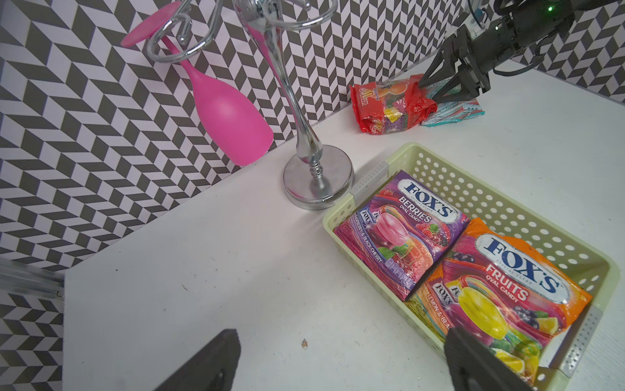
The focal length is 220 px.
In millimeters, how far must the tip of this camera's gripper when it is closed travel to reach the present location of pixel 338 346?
249

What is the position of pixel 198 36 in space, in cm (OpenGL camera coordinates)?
(-20.5, 24.9, -33.7)

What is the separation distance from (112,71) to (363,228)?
40.8cm

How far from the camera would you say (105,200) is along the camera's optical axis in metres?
0.40

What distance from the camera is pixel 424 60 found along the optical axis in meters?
0.64

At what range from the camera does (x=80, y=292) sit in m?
0.41

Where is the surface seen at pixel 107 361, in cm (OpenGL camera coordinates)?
(-35.0, -21.9, -34.0)

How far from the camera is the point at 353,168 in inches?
18.36

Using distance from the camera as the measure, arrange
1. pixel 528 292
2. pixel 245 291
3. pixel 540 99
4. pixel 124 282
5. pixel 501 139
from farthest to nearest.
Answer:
pixel 540 99 > pixel 501 139 > pixel 124 282 > pixel 245 291 > pixel 528 292

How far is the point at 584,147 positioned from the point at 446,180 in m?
0.32

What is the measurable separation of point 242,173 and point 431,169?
39.5 centimetres

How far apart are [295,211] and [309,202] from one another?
39 millimetres

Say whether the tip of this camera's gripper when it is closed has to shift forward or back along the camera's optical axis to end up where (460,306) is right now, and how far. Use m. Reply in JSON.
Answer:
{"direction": "forward", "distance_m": 0.143}

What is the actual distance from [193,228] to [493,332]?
0.50 metres

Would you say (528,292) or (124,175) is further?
(124,175)

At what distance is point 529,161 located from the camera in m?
0.42

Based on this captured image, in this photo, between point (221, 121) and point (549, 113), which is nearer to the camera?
point (221, 121)

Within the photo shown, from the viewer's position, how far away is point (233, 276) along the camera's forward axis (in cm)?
38.1

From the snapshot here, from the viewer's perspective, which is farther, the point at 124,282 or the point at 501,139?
the point at 501,139

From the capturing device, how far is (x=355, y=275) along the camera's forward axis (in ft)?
1.16

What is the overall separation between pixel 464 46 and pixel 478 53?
1.17 inches

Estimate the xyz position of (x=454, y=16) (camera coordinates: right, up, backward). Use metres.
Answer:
(0.343, 0.507, -0.614)

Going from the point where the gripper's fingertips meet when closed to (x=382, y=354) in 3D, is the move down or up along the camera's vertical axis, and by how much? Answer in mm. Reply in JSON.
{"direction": "down", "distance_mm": 133}

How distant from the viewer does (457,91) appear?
17.24 inches

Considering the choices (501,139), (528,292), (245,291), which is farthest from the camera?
(501,139)

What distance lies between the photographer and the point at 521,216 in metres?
0.30

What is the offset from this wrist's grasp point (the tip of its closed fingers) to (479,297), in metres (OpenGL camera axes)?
(0.159, -0.038, -0.142)
